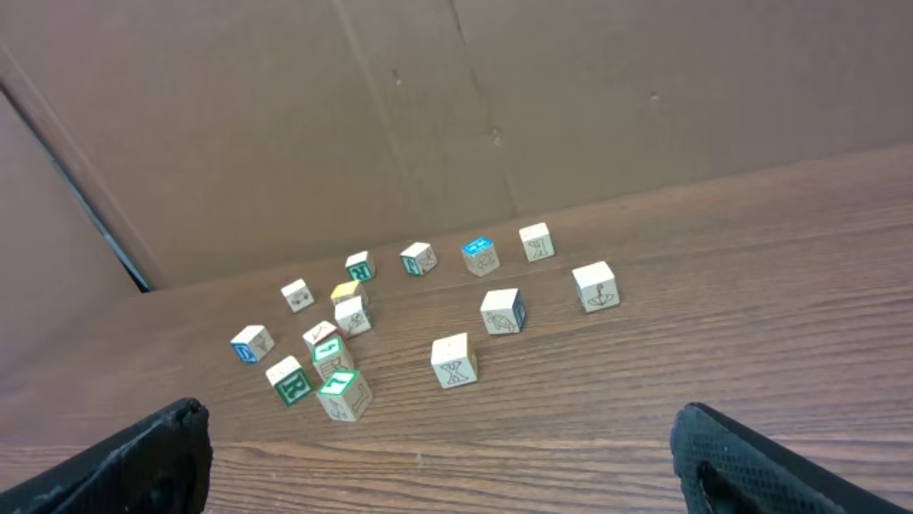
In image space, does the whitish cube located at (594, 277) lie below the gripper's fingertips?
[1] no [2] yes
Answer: [1] no
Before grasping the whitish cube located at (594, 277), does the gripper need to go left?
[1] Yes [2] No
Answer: [2] No
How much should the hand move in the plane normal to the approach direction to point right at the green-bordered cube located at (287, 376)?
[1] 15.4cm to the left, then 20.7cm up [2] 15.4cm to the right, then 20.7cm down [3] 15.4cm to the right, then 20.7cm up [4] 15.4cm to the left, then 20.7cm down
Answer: [4] 15.4cm to the left, then 20.7cm down
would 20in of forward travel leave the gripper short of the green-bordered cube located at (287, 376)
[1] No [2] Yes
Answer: [1] No
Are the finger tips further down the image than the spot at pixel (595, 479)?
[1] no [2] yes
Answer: [1] no
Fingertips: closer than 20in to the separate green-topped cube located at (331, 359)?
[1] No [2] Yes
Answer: [2] Yes
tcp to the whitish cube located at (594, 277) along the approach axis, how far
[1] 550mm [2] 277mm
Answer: [2] 277mm
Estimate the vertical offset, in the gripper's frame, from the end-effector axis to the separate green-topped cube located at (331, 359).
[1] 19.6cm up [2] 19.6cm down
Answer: [2] 19.6cm down
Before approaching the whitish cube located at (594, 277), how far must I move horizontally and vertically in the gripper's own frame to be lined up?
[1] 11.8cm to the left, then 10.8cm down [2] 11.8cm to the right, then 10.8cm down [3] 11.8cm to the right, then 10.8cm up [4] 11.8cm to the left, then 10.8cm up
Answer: [2] 11.8cm to the right, then 10.8cm down
